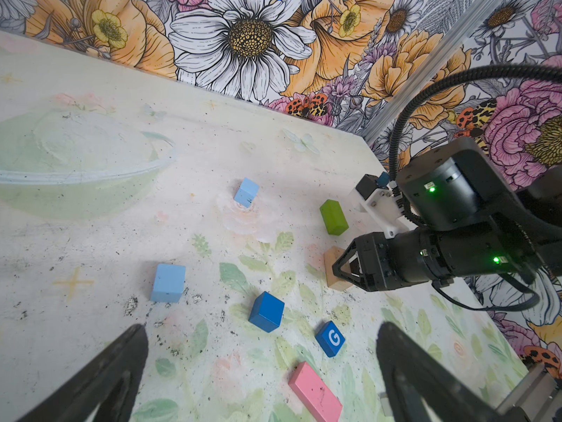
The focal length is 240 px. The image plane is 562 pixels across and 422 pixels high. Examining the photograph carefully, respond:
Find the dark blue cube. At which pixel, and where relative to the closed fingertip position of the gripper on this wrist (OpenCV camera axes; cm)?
[266,311], offset (-1.1, 6.4, 19.1)

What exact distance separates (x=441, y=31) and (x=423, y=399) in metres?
0.926

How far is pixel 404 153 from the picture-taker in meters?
0.848

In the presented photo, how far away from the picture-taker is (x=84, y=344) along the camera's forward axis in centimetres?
20.9

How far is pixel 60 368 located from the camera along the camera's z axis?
0.635 ft

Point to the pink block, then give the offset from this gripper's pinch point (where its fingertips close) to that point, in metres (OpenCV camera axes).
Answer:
(314, 395), offset (0.045, 0.146, 0.183)

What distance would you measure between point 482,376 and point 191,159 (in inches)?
24.87

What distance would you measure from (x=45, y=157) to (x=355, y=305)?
0.488 metres

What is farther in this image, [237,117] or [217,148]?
[237,117]

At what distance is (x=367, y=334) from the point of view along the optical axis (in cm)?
38.5

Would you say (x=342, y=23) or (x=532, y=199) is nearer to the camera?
(x=532, y=199)

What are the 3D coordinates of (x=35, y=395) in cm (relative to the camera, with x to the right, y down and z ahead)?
(-19.6, 13.7, 17.9)

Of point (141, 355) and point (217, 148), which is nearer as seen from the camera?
point (141, 355)

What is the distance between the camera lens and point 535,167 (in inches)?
23.62

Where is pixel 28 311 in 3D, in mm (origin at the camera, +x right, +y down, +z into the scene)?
(-230, 85, 201)

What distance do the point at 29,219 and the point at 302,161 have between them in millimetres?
491

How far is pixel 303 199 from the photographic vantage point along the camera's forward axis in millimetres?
500

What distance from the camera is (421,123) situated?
2.630 feet

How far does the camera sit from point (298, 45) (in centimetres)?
59.0
